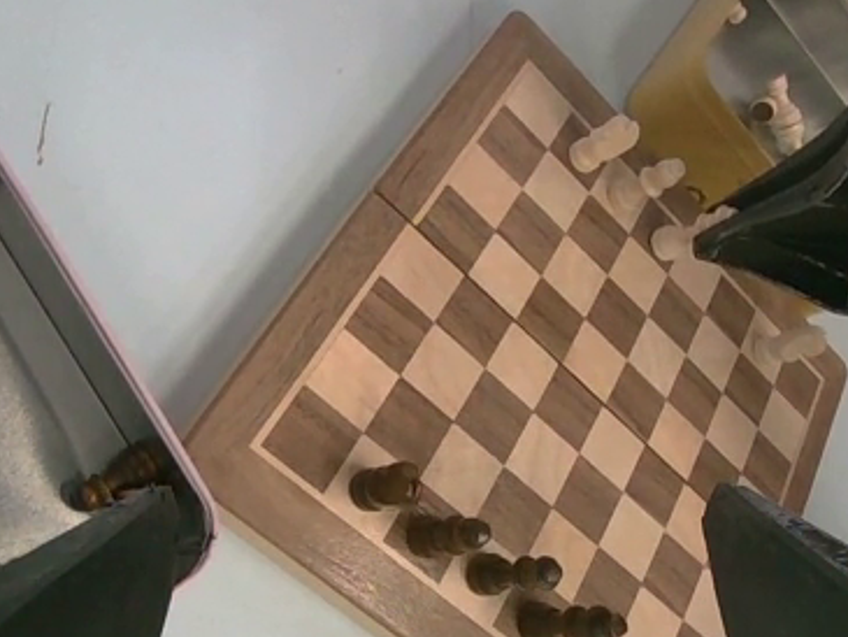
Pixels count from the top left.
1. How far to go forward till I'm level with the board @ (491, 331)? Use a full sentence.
Depth-wise, along the approach, the board @ (491, 331) lies in front of the fingers by 18.6 cm.
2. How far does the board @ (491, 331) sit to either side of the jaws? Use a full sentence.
Measured left/right from the fingertips, the board @ (491, 331) sits 2.1 cm right.
